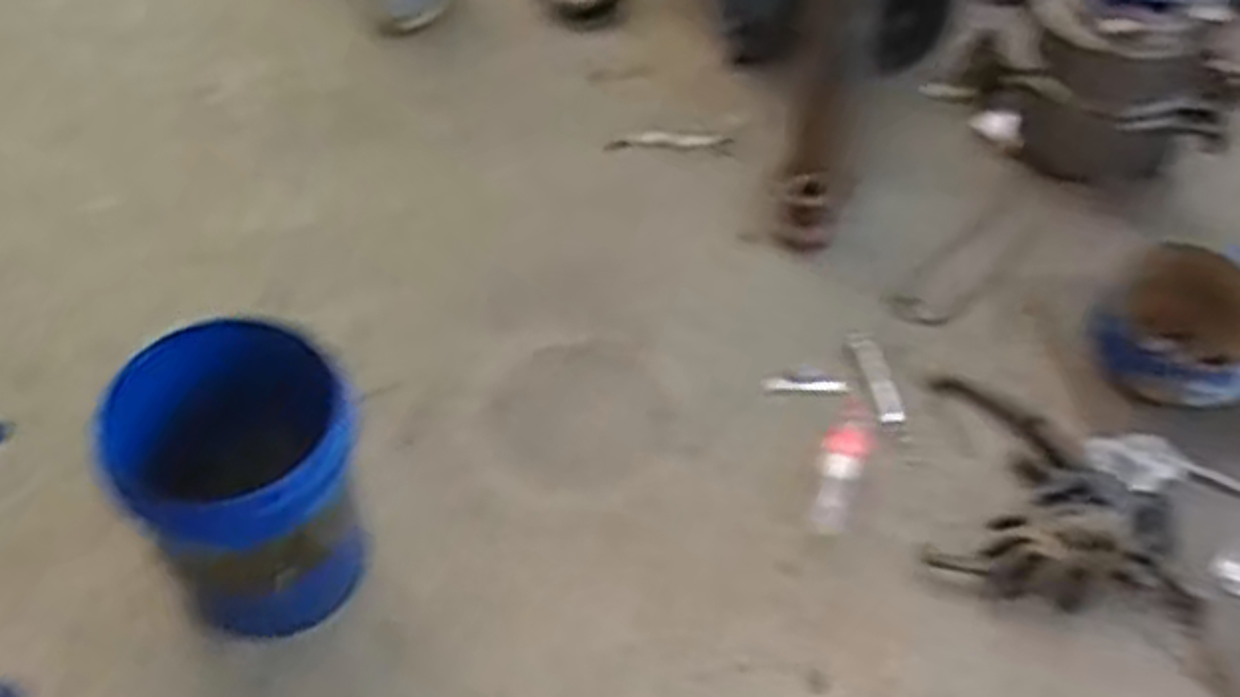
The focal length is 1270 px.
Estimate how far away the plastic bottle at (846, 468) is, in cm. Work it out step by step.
Opposite edges: (862, 405), (816, 532)
Actual span ≈ 18.9 cm
Apparent span = √((862 − 816)² + (532 − 405)²) = 135 px
Depth = focal length × actual span ÷ apparent span = 1270 × 18.9 ÷ 135 = 177.8 cm
